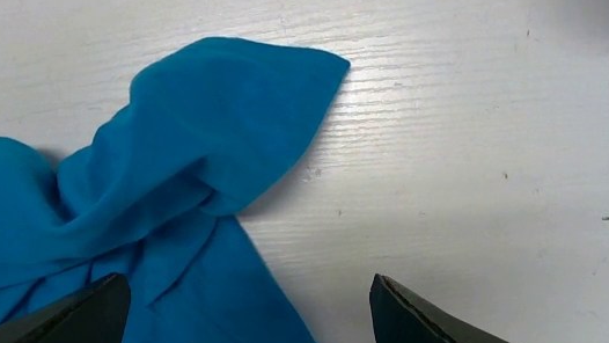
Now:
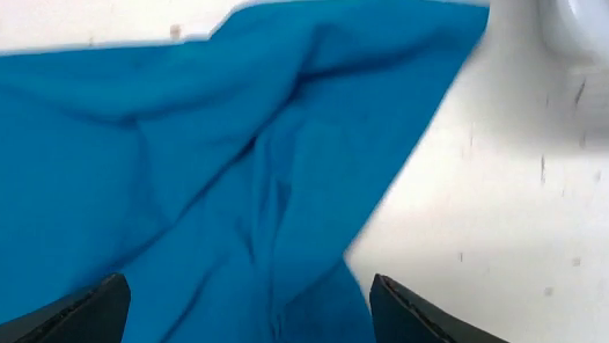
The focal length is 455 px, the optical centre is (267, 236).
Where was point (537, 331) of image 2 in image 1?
[589, 268]
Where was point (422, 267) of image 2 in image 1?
[458, 190]
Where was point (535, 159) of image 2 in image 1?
[605, 60]
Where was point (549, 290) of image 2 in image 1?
[607, 220]
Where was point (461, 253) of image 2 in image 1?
[506, 174]
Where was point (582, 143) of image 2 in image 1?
out of view
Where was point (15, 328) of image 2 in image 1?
on the gripper
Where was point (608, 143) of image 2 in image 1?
out of view
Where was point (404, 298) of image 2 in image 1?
on the gripper
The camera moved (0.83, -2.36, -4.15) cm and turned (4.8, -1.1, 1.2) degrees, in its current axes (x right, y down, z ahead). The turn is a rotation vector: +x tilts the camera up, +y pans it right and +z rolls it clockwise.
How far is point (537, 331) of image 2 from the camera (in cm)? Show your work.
In image 1: (589, 268)
Lens distortion: small
Corrected for the turn = (589, 268) rotated by (-4.8, 1.1, -1.2) degrees = (606, 300)
Shift in x = 606 - 537 = 69 px
Pixels from centre = 606 - 267 = 339 px
Depth = (focal length × move right - pixels from centre × move ahead) / shift = (455 × 0.83 - 339 × (-4.15)) / 69 = (377.65 - (-1406.85)) / 69 = 1784.5 / 69 = 25.9 cm
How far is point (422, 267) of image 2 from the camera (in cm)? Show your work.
In image 1: (458, 190)
Lens distortion: small
Corrected for the turn = (458, 190) rotated by (-4.8, 1.1, -1.2) degrees = (467, 224)
Shift in x = 467 - 422 = 45 px
Pixels from centre = 467 - 267 = 200 px
Depth = (focal length × move right - pixels from centre × move ahead) / shift = (455 × 0.83 - 200 × (-4.15)) / 45 = (377.65 - (-830)) / 45 = 1207.65 / 45 = 26.8 cm
